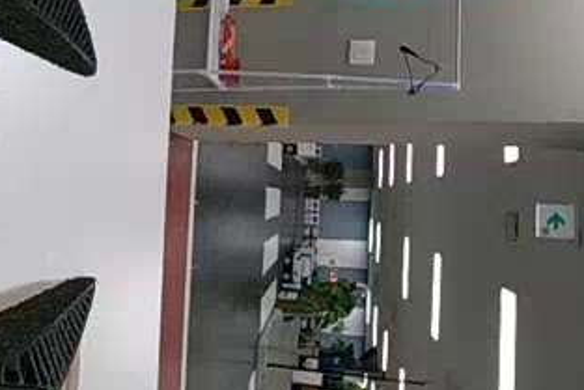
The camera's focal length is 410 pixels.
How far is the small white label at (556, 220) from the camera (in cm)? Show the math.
Physical size: about 22.4 cm
Edges: (556, 204), (556, 237)
Apparent size = 237 - 204 = 33 px
Depth = focal length * physical size / apparent size = 410 * 22.4 / 33 = 278.3 cm
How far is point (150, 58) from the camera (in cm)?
48.5
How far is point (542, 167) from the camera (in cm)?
319.8
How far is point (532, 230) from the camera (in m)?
3.306
